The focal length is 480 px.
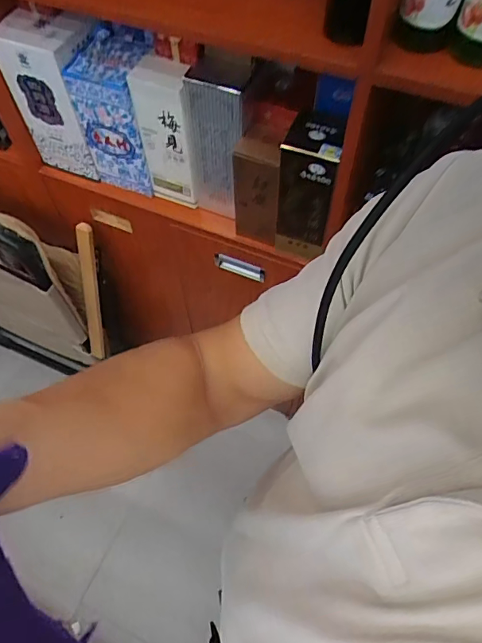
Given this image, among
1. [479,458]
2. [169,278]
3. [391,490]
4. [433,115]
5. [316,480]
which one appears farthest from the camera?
[169,278]

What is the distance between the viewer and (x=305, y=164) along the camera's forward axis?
0.682 meters

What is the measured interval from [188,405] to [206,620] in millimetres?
1345

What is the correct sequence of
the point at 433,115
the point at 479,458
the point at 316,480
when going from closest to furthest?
1. the point at 479,458
2. the point at 316,480
3. the point at 433,115

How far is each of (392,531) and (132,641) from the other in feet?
4.584

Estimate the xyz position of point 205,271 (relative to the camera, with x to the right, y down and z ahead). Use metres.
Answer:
(-0.080, -0.112, 1.076)

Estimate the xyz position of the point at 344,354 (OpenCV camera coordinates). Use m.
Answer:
(0.058, 0.019, 0.270)

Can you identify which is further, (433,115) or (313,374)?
(433,115)

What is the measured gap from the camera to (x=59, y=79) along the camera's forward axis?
837 millimetres

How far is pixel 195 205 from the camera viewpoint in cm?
95.8

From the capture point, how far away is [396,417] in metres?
0.230

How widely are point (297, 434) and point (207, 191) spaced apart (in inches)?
26.43

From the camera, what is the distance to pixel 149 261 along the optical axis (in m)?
1.170

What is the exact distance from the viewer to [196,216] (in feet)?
3.148

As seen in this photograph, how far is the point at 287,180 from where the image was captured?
0.723m

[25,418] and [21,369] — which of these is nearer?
[25,418]

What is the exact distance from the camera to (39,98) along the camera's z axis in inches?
35.04

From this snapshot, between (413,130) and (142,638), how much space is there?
1431 mm

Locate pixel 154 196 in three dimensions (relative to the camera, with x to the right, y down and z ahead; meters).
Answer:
(-0.181, -0.262, 1.000)

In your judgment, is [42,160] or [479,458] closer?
[479,458]

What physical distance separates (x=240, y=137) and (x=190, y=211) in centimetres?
22.9

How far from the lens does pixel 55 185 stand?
1094 millimetres

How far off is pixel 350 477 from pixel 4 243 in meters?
1.005
